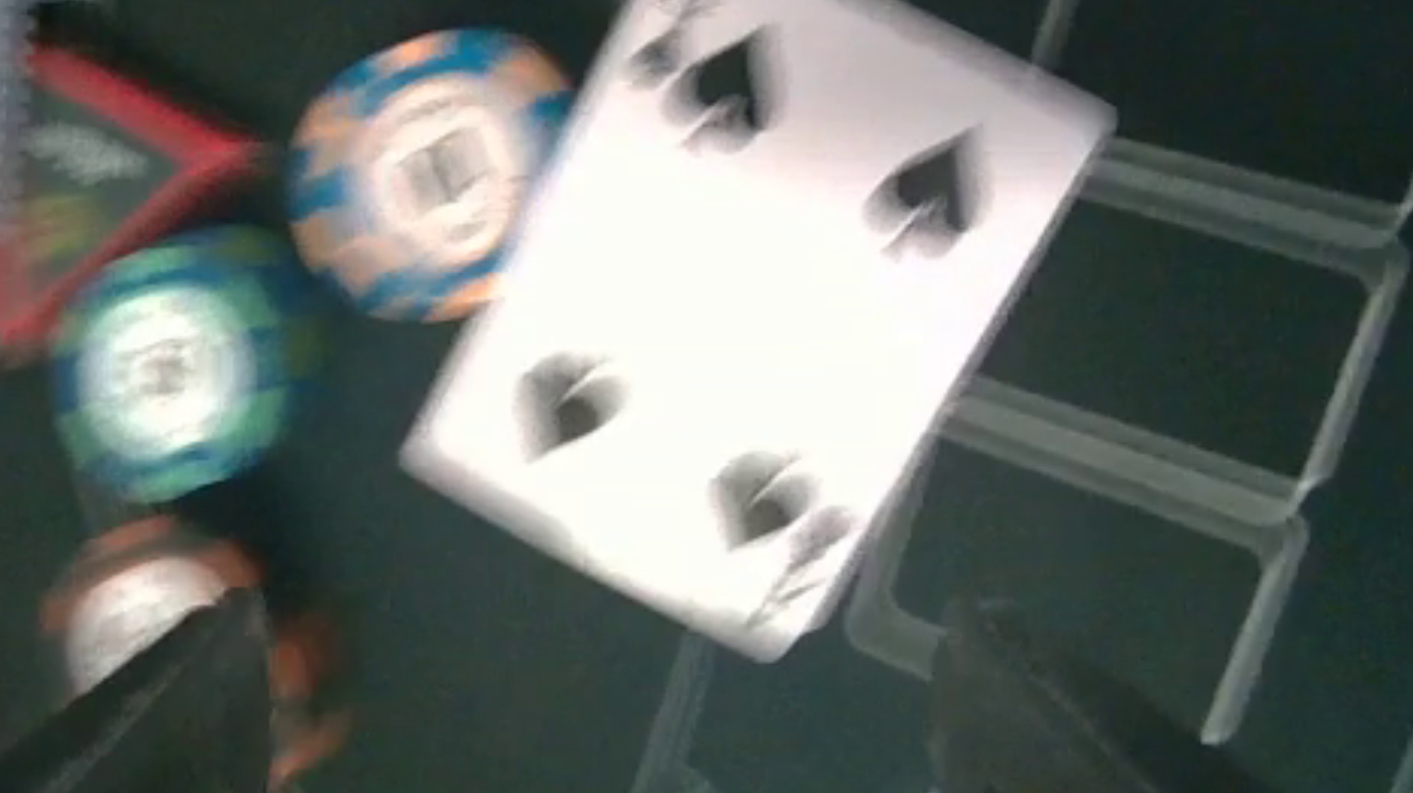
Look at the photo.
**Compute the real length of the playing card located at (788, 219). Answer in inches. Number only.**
3.5

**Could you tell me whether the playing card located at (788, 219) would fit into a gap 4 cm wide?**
no

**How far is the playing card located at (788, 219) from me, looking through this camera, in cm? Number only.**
15.6

